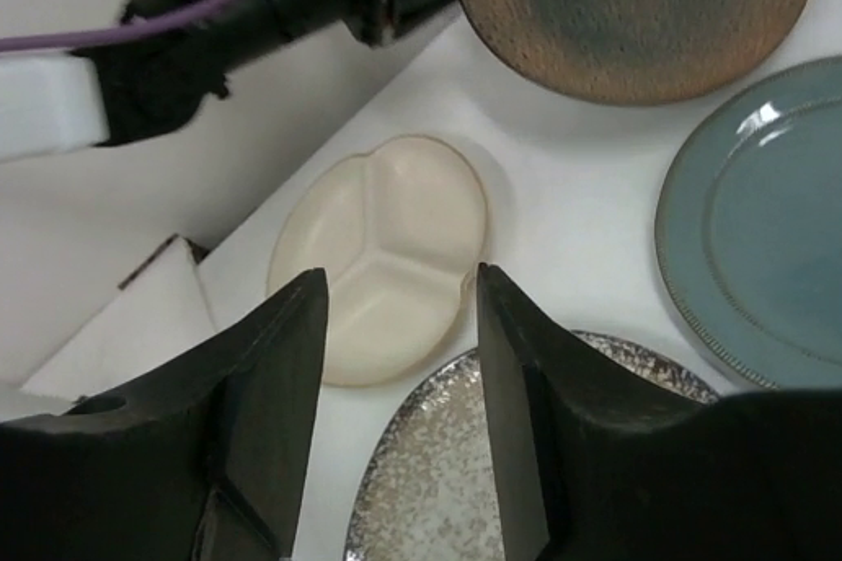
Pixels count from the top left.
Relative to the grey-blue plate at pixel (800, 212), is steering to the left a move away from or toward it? Away from.
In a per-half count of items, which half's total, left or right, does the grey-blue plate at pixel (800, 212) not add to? Left.
